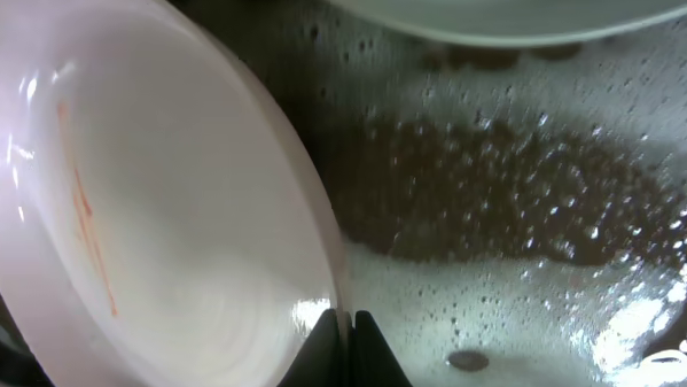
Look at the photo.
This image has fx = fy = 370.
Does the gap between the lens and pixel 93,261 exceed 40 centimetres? no
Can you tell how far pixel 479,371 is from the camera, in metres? 0.141 metres
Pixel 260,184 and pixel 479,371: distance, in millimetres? 108 millimetres
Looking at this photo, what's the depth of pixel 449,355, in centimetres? 14.2 centimetres
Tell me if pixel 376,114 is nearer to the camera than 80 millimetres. no
